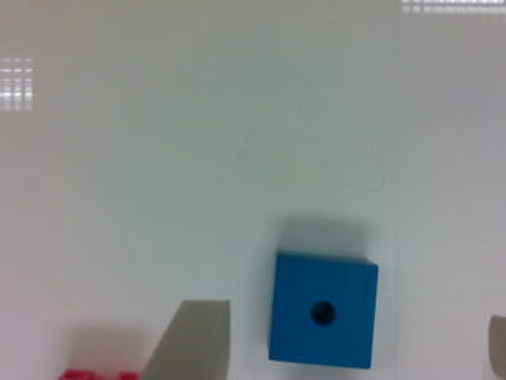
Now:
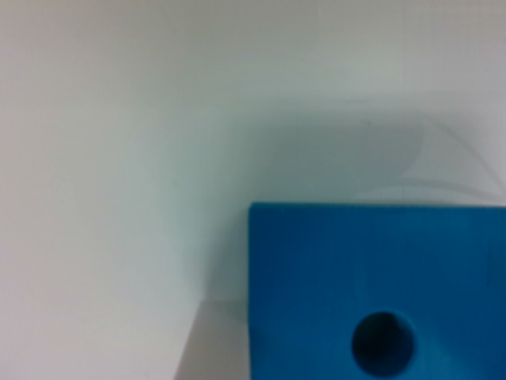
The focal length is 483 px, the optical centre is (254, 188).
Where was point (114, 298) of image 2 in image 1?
[212, 294]
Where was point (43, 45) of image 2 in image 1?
[184, 187]
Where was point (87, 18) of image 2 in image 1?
[203, 176]
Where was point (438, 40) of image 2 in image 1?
[351, 185]
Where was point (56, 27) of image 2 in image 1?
[190, 180]
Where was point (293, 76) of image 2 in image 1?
[289, 200]
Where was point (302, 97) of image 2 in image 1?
[293, 209]
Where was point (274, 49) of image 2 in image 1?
[281, 189]
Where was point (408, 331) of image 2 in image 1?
[333, 308]
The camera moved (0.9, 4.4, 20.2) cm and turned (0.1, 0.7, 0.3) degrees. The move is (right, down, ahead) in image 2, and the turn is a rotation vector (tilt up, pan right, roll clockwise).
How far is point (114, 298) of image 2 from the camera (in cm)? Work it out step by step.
Same point in image 1: (212, 294)
Lens distortion: small
Without the rotation = (212, 294) rotated by (-0.1, -0.7, -0.3) degrees = (207, 295)
Shift in x = 207 − 114 = 93 px
Pixels from centre = 207 − 254 = -47 px
Depth = (focal length × move right − pixels from centre × move ahead) ÷ shift = (483 × 0.9 − (-47) × 20.2) ÷ 93 = (434.7 − (-949.4)) ÷ 93 = 1384.1 ÷ 93 = 14.9 cm
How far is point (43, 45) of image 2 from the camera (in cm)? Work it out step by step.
Same point in image 1: (184, 187)
Lens distortion: small
Without the rotation = (184, 187) rotated by (-0.1, -0.7, -0.3) degrees = (178, 188)
Shift in y = 188 − 45 = 143 px
Pixels from centre = 188 − 188 = 0 px
Depth = (focal length × move down − pixels from centre × move ahead) ÷ shift = (483 × 4.4 − 0 × 20.2) ÷ 143 = (2125.2 − 0) ÷ 143 = 2125.2 ÷ 143 = 14.9 cm
